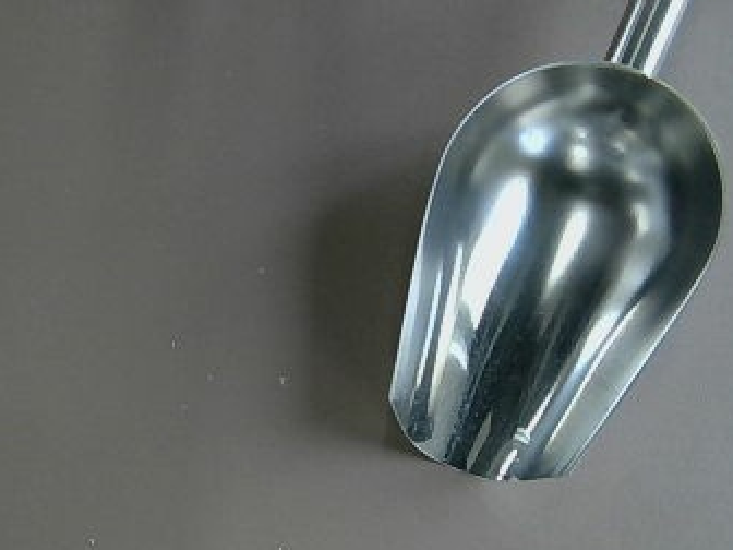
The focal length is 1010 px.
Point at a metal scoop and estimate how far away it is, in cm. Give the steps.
Pixel: (572, 214)
Endpoints: (456, 129), (720, 195)
Size in pixels = √((720 − 456)² + (195 − 129)²) = 272 px
Real size ≈ 9.0 cm
Depth = focal length × real size ÷ size in pixels = 1010 × 9.0 ÷ 272 = 33.4 cm
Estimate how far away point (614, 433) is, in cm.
37.4
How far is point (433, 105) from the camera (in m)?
0.39
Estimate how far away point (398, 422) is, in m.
0.36
